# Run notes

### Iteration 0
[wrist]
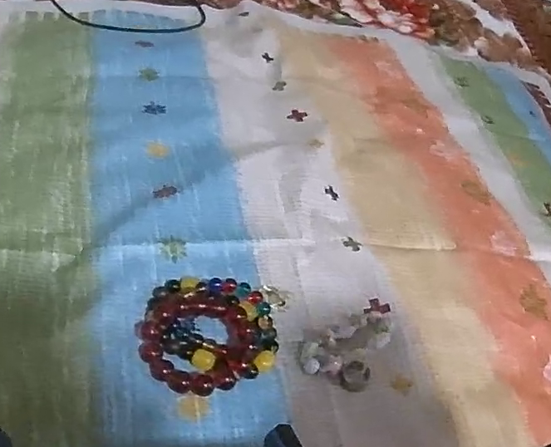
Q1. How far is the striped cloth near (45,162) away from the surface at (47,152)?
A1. 0.013 m

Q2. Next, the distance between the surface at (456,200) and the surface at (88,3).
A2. 0.499 m


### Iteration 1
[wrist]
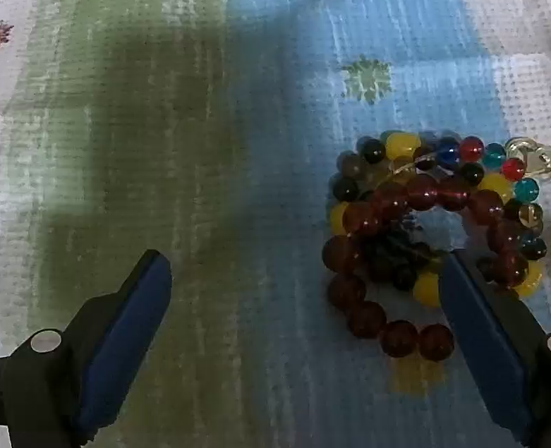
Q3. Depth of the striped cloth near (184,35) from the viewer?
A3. 0.177 m


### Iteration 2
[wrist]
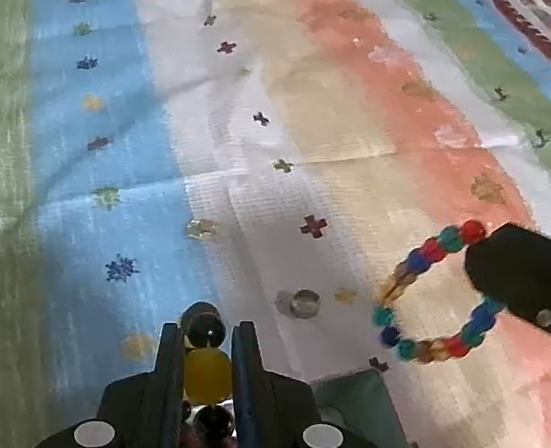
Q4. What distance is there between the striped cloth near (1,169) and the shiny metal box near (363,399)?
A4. 0.310 m

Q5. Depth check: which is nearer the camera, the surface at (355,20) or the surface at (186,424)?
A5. The surface at (186,424)

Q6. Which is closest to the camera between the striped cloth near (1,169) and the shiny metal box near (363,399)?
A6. The shiny metal box

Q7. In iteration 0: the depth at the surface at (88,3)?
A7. 0.597 m

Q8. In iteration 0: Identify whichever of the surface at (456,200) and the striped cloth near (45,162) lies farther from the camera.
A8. The surface at (456,200)

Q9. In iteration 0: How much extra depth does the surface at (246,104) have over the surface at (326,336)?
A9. 0.169 m

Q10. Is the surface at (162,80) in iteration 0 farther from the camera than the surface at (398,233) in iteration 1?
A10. Yes

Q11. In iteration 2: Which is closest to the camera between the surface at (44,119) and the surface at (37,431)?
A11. The surface at (37,431)

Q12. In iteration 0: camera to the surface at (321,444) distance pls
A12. 0.287 m

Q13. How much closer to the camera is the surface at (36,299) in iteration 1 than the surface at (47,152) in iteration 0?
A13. 0.240 m

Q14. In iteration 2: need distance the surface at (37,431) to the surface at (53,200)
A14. 0.173 m

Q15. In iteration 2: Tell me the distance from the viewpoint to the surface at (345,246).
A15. 0.371 m

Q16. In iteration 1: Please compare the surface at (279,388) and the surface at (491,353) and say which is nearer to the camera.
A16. The surface at (491,353)

